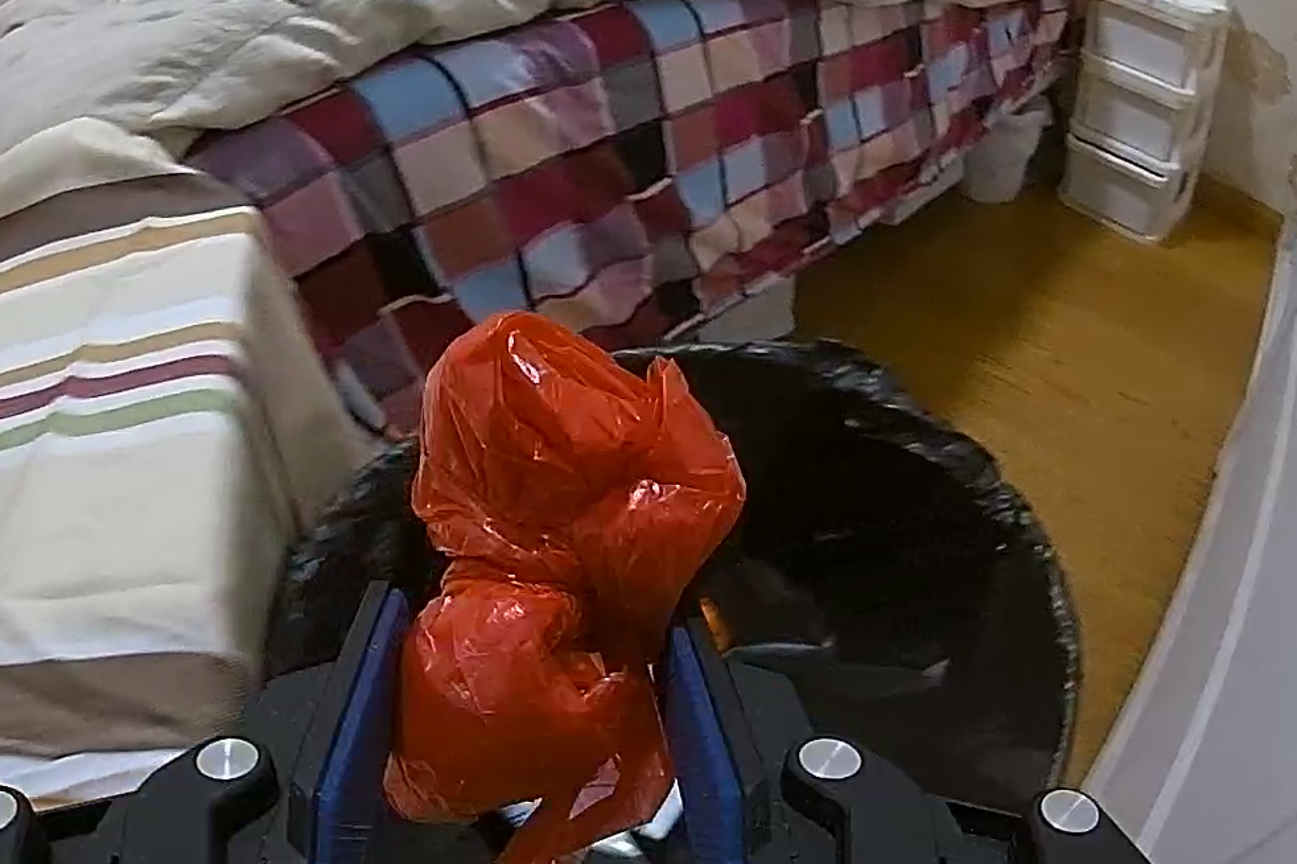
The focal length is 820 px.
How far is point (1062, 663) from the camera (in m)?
0.204
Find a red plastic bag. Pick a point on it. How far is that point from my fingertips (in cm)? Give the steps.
Where the fingertips would meet: at (540, 629), depth ≈ 12.9 cm
Red plastic bag: at (579, 490), depth ≈ 10.6 cm
Ahead = object depth − fingertip depth = 10.6 − 12.9 = -2.3 cm
Right of the fingertips ≈ 0.5 cm
Down from the fingertips ≈ -2.5 cm
Distance = √(ahead² + right² + down²) = √((-2.3)² + 0.5² + (-2.5)²) = 3.4 cm
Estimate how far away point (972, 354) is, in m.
1.144
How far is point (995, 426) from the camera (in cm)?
103.0
